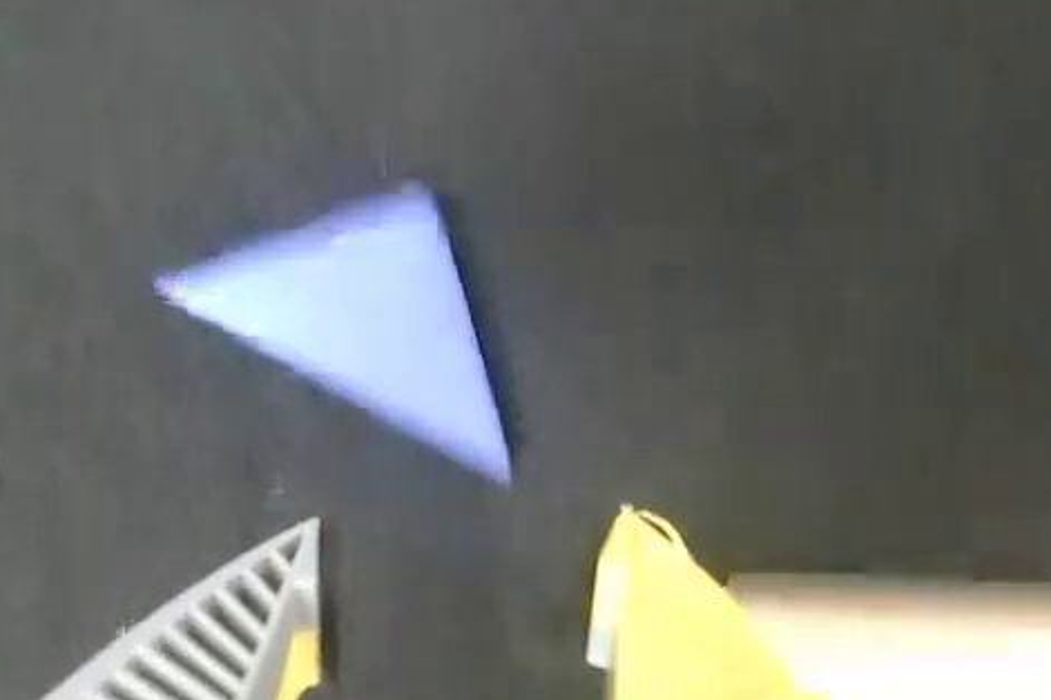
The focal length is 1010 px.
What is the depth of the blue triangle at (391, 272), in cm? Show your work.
Physical span ≈ 3.6 cm
Endpoints: (328, 388), (435, 195)
Span in the image = √((435 - 328)² + (388 - 195)²) = 221 px
Depth = focal length · physical span / span in the image = 1010 · 3.6 / 221 = 16.5 cm
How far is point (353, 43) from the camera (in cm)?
15.2
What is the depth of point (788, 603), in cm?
18.0
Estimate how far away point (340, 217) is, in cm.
16.1
